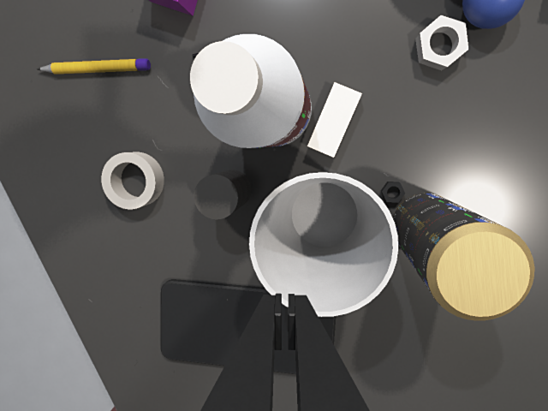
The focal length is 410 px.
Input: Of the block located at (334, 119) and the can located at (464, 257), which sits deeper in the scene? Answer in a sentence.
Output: Looking at the block located at (334, 119) and the can located at (464, 257), the one further back is the block.
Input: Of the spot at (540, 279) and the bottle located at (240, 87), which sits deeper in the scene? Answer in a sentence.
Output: Looking at the spot at (540, 279) and the bottle located at (240, 87), the one further back is the spot at (540, 279).
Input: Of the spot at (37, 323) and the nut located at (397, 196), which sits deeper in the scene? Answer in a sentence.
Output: Looking at the spot at (37, 323) and the nut located at (397, 196), the one further back is the spot at (37, 323).
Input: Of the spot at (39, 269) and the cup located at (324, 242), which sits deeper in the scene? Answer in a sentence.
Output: Looking at the spot at (39, 269) and the cup located at (324, 242), the one further back is the spot at (39, 269).
